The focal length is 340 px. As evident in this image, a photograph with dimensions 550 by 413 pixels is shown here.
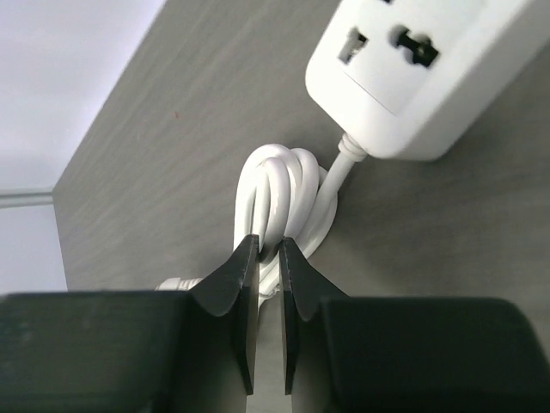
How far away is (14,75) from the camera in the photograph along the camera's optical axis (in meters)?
0.311

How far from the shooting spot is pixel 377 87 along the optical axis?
0.331 ft

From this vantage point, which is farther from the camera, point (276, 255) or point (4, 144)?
point (4, 144)

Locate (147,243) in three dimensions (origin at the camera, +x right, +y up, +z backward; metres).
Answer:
(-0.120, -0.035, -0.311)

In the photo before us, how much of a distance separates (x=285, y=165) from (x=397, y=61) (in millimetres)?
63

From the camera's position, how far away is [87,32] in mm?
279

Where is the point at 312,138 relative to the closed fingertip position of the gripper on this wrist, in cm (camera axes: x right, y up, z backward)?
(2.0, 5.0, -0.9)

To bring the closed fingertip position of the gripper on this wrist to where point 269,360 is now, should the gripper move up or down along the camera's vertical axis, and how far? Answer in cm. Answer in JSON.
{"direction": "down", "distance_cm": 7.2}

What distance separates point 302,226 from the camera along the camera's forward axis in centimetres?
14.6

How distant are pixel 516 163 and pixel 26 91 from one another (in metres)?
0.416

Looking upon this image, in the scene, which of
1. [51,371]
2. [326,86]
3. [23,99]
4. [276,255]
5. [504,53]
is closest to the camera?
[51,371]

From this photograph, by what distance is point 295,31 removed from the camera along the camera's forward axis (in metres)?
0.159

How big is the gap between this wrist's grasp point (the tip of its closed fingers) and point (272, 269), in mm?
15

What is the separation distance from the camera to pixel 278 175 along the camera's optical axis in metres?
0.140

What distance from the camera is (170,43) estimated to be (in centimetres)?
24.6

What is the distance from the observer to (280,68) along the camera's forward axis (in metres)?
0.169

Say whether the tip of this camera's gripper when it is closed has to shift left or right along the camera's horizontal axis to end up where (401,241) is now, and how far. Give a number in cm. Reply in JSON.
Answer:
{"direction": "right", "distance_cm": 5.2}

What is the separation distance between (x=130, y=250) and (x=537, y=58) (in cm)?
34.9

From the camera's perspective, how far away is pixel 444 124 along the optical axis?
0.321 ft

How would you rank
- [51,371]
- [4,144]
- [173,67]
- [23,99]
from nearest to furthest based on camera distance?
[51,371] → [173,67] → [23,99] → [4,144]

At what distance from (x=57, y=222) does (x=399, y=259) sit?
2.134 feet

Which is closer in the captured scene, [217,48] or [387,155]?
[387,155]

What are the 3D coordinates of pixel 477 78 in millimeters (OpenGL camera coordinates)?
(53, 33, -87)

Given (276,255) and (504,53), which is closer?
(504,53)

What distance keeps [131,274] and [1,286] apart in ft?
1.383

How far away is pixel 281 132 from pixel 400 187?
0.228 ft

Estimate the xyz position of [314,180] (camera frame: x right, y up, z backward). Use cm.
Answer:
(1.6, 1.1, -14.1)
